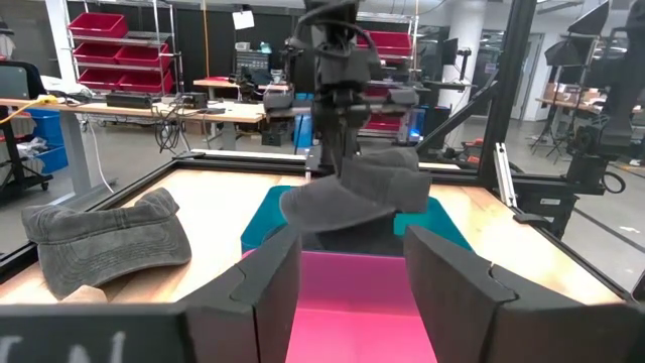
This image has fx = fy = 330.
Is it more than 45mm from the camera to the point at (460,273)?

yes

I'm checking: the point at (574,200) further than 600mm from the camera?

yes

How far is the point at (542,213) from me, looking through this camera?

about 798mm

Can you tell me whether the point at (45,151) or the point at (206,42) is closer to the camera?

the point at (45,151)

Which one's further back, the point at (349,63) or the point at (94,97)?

the point at (94,97)

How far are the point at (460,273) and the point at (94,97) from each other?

about 2631mm

